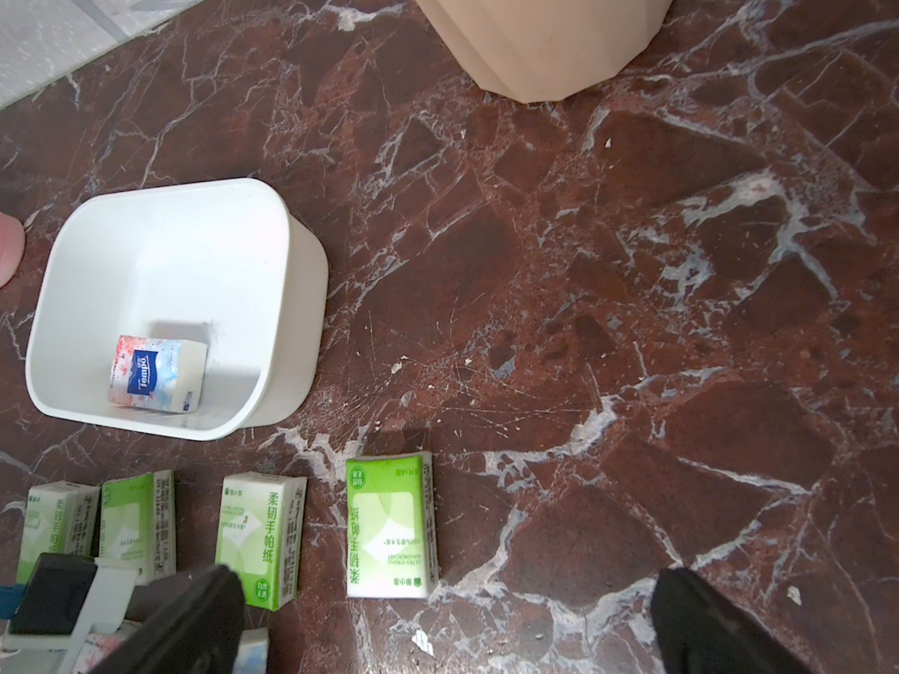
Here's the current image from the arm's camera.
Q: what's the forward distance to the white storage box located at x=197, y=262 from the fingertips along the tool axis
Answer in meters. Tell me briefly.
A: 0.307 metres or so.
Q: Could you tell me how far to the left or right the white storage box is from the fingers (meters)? Tell me briefly.
A: Close to 0.223 metres to the left.
